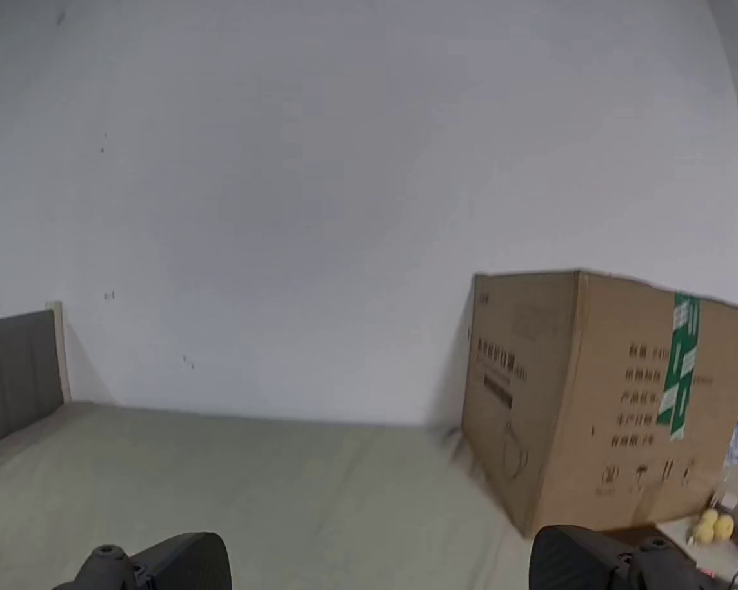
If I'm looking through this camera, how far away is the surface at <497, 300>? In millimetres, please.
Depth: 910 millimetres.
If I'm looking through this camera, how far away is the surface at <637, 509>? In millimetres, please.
Depth: 526 millimetres.
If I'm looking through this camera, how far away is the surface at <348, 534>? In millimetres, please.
Depth: 556 millimetres.
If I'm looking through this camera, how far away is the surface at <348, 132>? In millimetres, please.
Depth: 1117 millimetres.
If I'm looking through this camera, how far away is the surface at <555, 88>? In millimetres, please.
Depth: 1102 millimetres.
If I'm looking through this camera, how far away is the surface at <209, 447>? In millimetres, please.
Depth: 864 millimetres.
